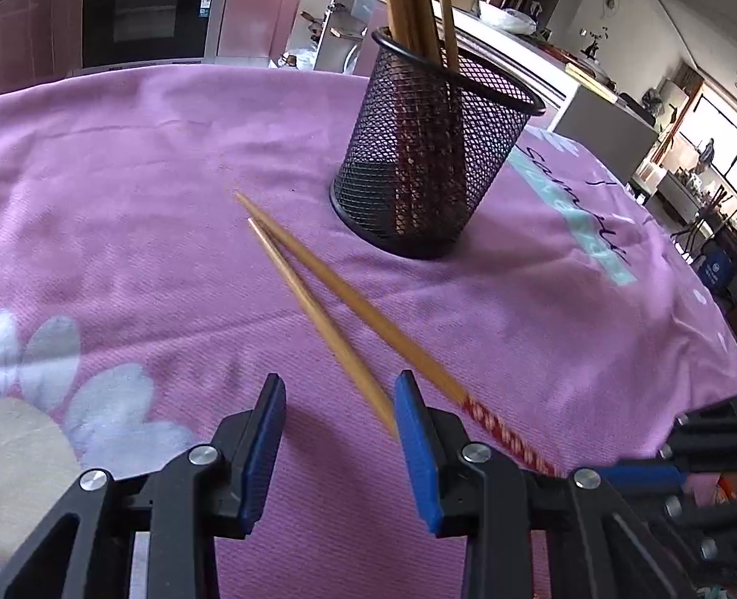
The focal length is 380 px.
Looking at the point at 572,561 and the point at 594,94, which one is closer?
the point at 572,561

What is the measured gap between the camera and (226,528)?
62 mm

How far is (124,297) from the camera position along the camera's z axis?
0.399 feet

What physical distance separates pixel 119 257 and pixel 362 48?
4.333 ft

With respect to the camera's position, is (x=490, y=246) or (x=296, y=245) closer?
(x=296, y=245)

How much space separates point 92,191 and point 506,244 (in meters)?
0.240

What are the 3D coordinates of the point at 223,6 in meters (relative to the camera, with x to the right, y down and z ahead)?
(-0.770, -1.620, 1.504)

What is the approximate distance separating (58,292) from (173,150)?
108mm

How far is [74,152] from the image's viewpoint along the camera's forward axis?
0.508 feet

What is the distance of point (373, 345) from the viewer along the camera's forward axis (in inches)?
5.85

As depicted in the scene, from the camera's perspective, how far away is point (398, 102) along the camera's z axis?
0.458 feet

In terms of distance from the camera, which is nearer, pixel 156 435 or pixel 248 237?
pixel 156 435

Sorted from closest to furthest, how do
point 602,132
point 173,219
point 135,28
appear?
point 173,219
point 602,132
point 135,28

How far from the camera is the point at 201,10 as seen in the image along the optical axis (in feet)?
4.816

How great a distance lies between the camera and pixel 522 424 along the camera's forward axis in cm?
14.8

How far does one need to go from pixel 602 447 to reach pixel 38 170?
33.1 centimetres

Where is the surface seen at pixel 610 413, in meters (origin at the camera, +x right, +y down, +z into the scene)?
(0.132, 0.062, 0.167)

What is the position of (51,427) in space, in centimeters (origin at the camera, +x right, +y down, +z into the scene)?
(-9.9, 4.3, 8.3)

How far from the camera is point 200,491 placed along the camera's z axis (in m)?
0.064

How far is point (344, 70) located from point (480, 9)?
0.765 metres

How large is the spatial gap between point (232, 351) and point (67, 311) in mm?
68

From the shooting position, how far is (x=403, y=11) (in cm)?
13.6

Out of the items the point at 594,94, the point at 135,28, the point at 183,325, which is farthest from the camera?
the point at 135,28
